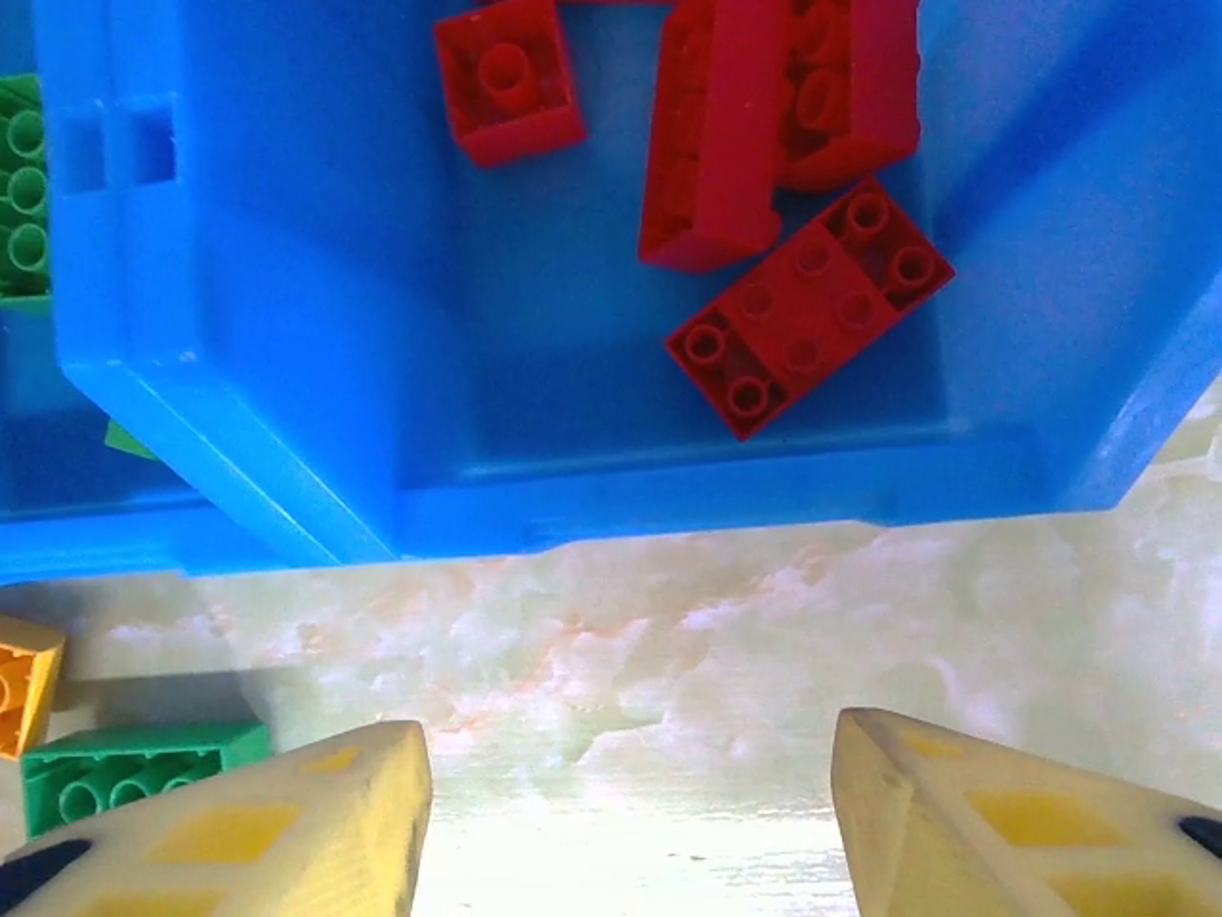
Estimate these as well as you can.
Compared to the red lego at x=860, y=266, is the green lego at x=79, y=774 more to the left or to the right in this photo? left
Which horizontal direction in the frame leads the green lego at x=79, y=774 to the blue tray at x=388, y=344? right
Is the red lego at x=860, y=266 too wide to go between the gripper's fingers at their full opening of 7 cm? nope
